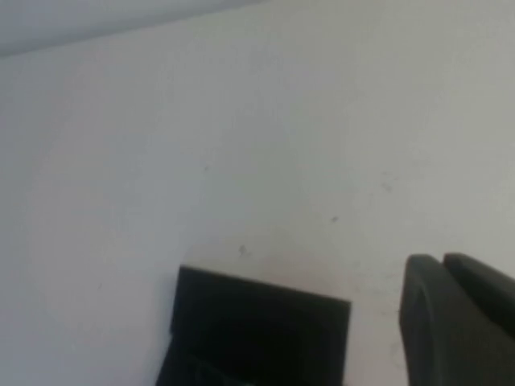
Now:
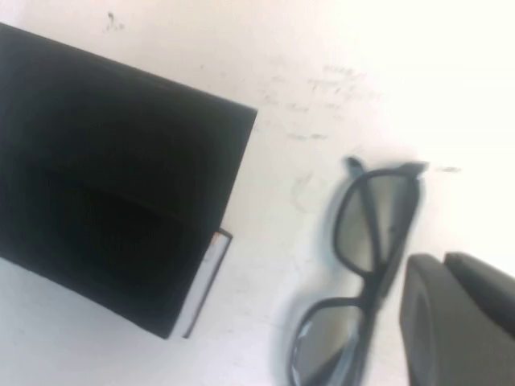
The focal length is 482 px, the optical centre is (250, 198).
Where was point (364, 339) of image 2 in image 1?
out of view
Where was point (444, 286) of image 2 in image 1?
on the gripper
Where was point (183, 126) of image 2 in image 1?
[303, 319]
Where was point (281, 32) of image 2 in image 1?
[358, 242]
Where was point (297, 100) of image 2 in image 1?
[379, 288]
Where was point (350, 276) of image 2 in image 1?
out of view
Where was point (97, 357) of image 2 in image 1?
out of view
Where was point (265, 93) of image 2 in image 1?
[355, 285]
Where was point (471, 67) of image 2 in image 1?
[500, 249]
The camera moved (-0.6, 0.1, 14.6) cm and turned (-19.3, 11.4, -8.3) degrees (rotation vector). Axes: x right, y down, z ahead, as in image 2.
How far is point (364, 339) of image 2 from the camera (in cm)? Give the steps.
Match in image 1: out of view, so can't triangulate
Depth by eye ~ 27.8 cm
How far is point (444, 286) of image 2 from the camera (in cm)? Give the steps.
Match in image 1: it moves with the camera, so can't triangulate
Depth by eye ~ 9.7 cm
